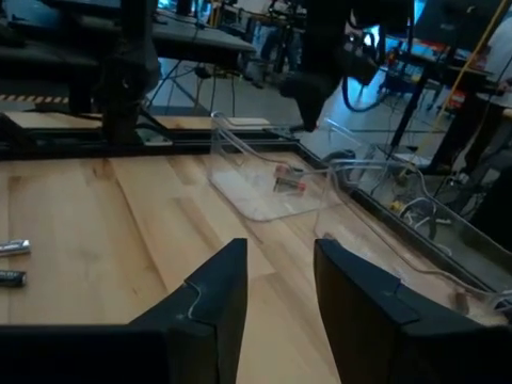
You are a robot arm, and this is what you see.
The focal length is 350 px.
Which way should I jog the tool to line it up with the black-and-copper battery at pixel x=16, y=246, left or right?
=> Left
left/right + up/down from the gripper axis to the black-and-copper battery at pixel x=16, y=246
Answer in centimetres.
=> Left by 25 centimetres, down by 12 centimetres
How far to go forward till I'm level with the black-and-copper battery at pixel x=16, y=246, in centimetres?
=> About 21 centimetres
